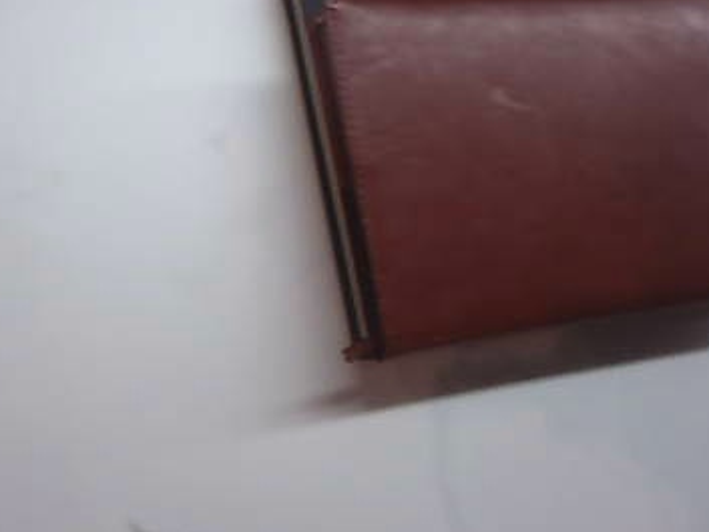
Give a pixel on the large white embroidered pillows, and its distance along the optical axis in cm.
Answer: Not in view
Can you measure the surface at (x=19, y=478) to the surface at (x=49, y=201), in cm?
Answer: 10.6 centimetres
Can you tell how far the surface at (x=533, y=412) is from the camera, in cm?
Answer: 41.0 centimetres
